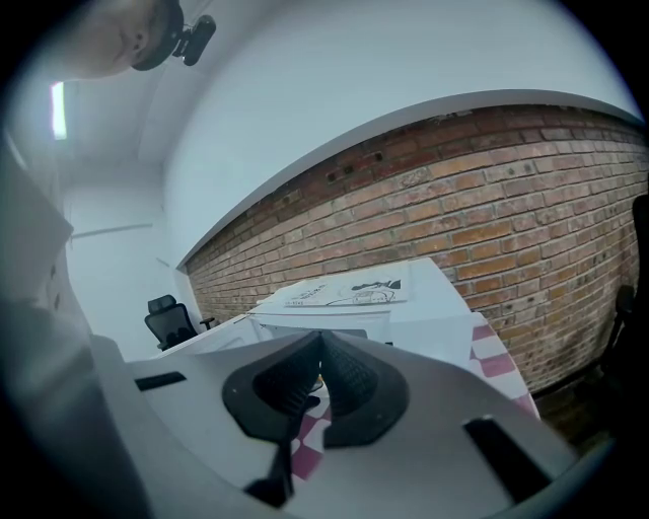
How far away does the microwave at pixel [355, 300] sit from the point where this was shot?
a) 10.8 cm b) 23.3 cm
b
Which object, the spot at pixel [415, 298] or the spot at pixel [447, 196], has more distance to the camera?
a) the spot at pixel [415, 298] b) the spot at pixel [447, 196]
b
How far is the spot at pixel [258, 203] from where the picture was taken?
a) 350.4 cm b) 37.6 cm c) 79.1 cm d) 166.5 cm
c
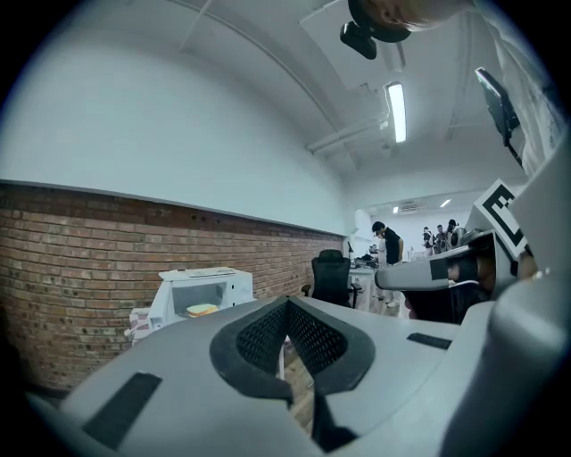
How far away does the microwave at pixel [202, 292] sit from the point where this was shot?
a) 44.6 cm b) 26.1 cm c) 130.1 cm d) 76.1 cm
d
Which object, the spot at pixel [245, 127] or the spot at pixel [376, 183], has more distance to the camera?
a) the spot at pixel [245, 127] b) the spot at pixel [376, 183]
b
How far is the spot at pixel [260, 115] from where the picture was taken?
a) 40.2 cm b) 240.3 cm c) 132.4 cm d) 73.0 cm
c
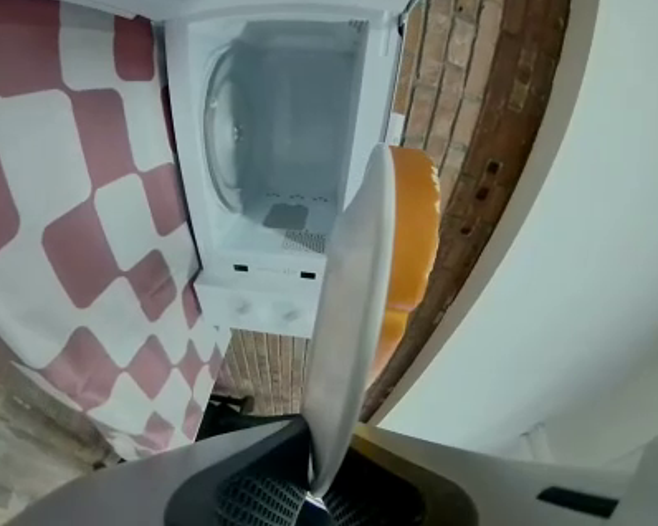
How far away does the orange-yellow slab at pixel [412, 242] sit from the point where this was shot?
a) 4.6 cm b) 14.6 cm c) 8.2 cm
c
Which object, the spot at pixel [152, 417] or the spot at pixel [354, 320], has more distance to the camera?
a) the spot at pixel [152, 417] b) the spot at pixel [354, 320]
a
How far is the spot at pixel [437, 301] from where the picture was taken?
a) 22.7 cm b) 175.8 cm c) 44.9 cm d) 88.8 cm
d
